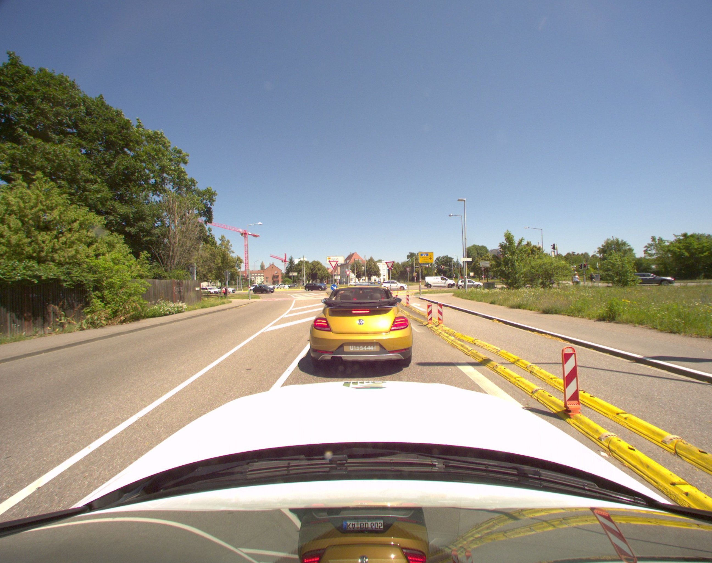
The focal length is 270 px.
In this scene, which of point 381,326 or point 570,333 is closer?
point 381,326

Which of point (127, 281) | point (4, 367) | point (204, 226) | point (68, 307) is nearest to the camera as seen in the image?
point (4, 367)

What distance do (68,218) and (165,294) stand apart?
18.1 ft

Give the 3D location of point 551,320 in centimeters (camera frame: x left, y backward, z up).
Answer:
(-625, -875, -131)

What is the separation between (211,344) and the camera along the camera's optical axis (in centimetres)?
708

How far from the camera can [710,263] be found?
46.4 meters

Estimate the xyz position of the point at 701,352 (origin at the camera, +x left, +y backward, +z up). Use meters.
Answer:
(-6.12, -4.78, -1.28)

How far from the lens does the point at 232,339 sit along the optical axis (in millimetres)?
7554

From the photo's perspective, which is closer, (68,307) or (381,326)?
(381,326)

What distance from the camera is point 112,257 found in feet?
39.3

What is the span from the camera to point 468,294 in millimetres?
19609

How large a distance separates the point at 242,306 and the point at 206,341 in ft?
47.7

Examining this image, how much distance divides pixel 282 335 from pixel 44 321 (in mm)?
8960

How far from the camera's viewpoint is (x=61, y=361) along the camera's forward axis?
6.07 meters

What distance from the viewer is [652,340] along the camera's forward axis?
575cm

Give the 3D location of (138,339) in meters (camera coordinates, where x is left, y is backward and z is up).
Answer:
(7.05, -8.43, -1.86)

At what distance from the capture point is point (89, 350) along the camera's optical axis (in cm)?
711

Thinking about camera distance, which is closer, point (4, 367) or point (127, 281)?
point (4, 367)

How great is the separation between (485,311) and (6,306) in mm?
17140

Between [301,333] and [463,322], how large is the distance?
228 inches

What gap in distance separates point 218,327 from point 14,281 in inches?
235

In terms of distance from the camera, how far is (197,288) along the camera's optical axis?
1968cm

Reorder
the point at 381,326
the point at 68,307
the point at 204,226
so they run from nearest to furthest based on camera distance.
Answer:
the point at 381,326, the point at 68,307, the point at 204,226
